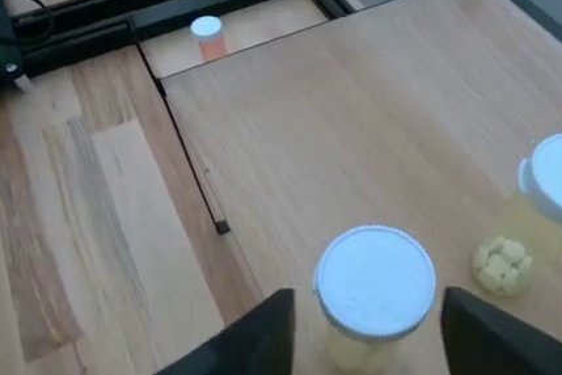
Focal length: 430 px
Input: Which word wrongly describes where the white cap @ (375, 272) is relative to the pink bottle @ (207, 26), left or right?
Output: left
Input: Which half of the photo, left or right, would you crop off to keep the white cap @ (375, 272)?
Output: left
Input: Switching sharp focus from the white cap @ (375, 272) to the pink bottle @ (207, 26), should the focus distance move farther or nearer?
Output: farther
